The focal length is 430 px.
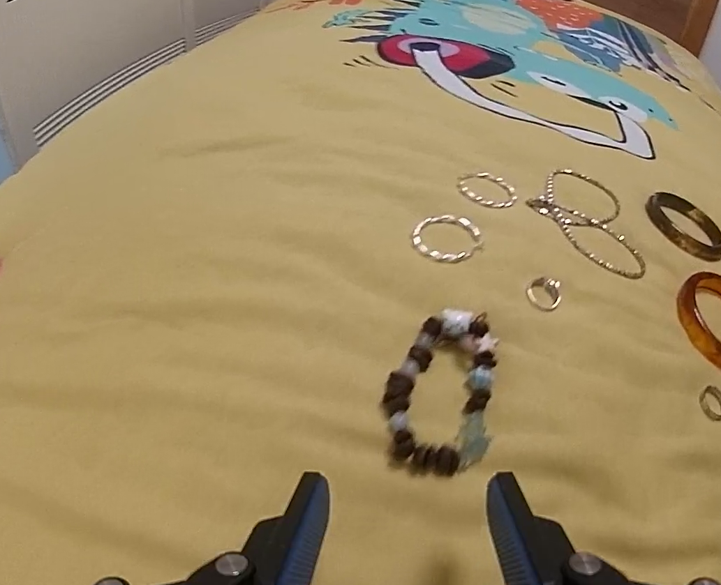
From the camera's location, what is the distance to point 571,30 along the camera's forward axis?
38.16 inches

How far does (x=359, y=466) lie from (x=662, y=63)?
1.417m

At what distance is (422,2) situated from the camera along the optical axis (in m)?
0.895

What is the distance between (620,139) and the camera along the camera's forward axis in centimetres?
37.2

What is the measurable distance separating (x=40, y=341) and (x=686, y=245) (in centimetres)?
43.5

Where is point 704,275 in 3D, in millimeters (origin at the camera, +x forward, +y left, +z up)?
(226, -233, 24)

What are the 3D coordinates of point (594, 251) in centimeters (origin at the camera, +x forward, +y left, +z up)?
(24.3, -14.6, 3.1)

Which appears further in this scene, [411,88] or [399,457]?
[411,88]

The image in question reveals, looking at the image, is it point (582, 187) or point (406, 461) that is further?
point (582, 187)

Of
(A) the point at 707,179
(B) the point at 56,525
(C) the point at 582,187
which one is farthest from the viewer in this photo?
(A) the point at 707,179

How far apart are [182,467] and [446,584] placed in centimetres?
11.2

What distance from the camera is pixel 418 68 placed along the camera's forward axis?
462 mm

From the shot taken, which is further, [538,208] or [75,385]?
[538,208]

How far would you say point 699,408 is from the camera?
0.556ft

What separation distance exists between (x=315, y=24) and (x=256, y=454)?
75.9 cm

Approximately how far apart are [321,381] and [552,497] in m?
0.109

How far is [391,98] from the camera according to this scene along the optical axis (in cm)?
38.6

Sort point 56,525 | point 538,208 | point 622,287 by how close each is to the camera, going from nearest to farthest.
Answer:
point 56,525 < point 622,287 < point 538,208

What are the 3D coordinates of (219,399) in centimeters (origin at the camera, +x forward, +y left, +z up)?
(17.4, 6.1, -4.4)

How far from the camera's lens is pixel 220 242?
24.2 centimetres

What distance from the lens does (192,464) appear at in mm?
153

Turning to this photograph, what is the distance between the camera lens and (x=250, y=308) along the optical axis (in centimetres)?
20.7

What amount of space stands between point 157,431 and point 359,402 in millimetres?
90
